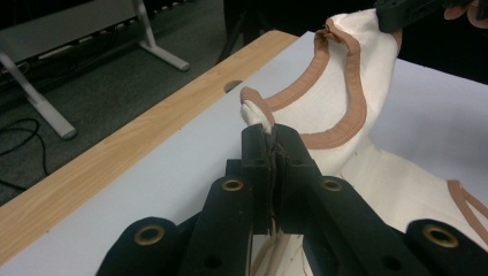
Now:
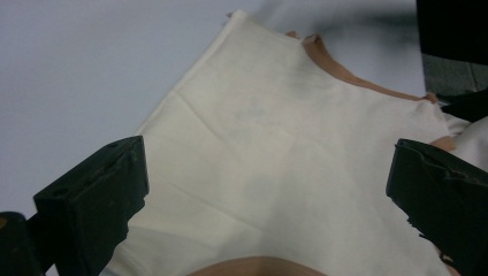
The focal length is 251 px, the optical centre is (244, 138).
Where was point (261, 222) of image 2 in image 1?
out of view
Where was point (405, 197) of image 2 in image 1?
on the gripper
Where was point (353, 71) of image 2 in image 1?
out of view
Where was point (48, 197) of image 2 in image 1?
on the gripper
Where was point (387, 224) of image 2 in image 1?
out of view
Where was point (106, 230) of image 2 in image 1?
on the gripper
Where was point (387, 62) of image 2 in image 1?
out of view
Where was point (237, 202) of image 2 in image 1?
out of view
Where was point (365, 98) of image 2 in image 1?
out of view
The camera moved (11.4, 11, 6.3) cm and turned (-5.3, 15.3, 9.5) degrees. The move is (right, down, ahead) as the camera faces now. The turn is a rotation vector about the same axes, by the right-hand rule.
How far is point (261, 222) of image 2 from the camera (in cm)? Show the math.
Match in image 1: out of view, so can't triangulate
Estimated depth ≈ 16.4 cm
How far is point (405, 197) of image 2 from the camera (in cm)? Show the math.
Match in image 1: it moves with the camera, so can't triangulate
Estimated depth ≈ 7.8 cm
